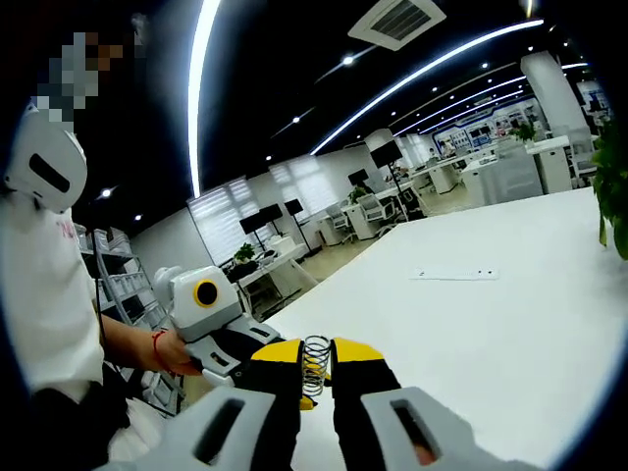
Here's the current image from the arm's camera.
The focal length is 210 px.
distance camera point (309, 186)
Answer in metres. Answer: 5.48 metres, roughly.
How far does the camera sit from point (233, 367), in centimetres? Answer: 13 centimetres.
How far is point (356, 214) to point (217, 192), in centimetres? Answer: 326 centimetres or so.
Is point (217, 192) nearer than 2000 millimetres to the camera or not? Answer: No.
